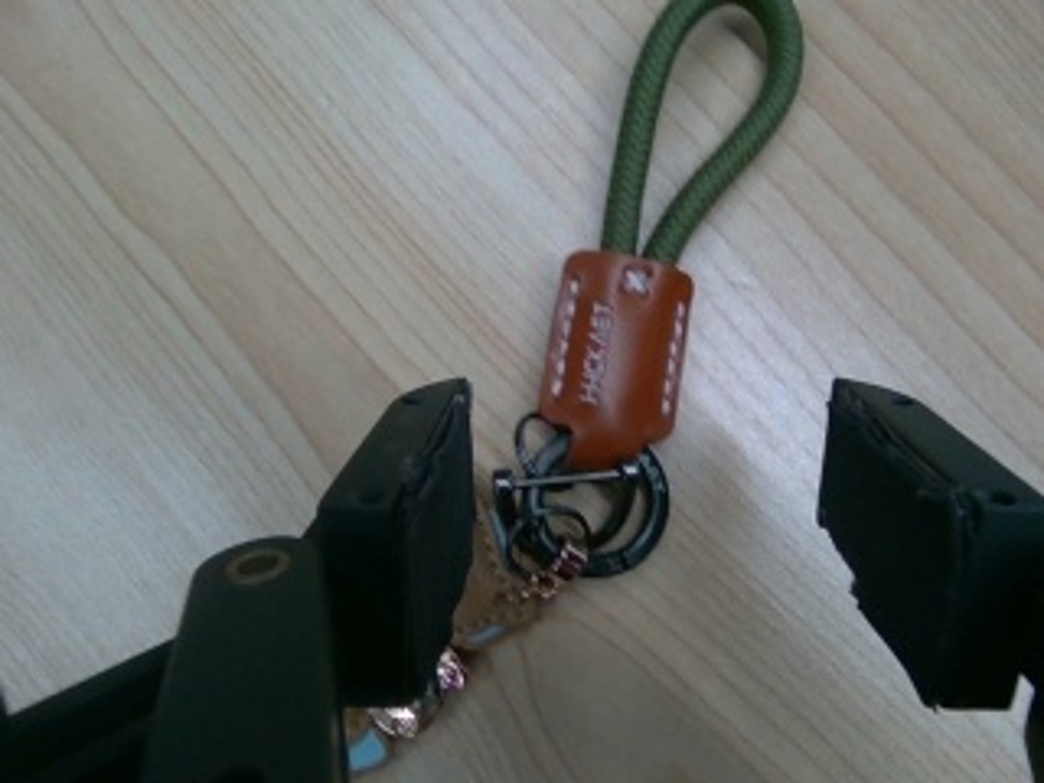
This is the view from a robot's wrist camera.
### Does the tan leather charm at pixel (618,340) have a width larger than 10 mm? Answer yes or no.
yes

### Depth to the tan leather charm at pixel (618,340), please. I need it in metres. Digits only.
0.129

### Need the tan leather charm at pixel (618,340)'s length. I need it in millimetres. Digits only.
39

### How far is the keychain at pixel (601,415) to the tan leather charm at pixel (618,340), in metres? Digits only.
0.014

